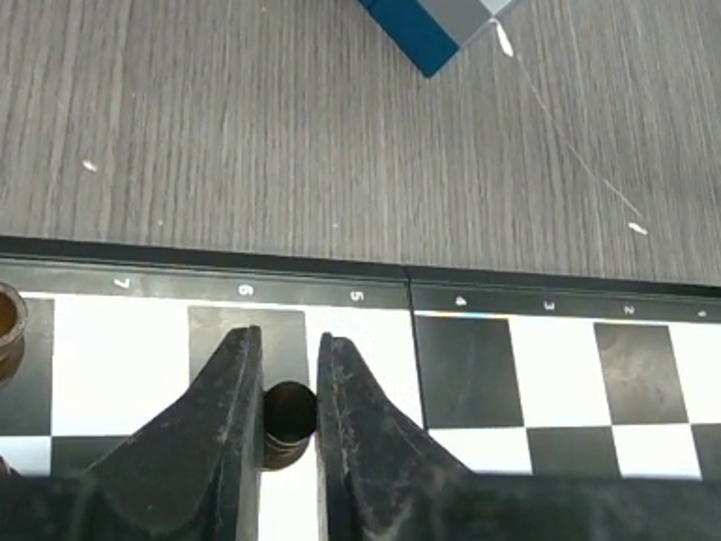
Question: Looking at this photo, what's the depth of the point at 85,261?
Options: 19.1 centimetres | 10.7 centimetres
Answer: 19.1 centimetres

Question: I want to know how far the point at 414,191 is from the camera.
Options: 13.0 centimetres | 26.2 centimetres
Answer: 26.2 centimetres

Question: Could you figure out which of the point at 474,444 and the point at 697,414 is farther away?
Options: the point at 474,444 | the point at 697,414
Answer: the point at 697,414

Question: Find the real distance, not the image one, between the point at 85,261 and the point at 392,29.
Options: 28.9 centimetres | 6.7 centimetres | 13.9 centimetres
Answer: 13.9 centimetres

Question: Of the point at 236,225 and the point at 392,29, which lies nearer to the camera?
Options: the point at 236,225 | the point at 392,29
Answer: the point at 236,225

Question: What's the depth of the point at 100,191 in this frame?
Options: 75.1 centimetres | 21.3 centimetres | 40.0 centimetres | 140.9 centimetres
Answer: 21.3 centimetres

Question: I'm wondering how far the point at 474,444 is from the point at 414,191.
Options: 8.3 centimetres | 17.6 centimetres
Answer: 8.3 centimetres

